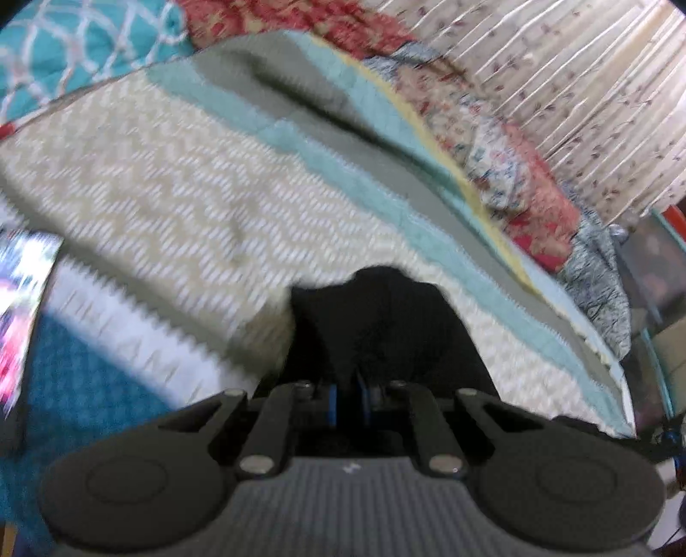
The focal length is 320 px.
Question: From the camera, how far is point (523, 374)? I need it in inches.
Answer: 16.6 in.

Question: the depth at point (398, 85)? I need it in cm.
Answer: 58.5 cm.

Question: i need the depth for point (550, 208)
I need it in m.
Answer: 0.653 m.

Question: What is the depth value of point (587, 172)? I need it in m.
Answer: 1.157 m.

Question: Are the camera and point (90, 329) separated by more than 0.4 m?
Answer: No.

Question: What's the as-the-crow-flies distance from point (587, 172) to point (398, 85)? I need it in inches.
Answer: 47.2 in.

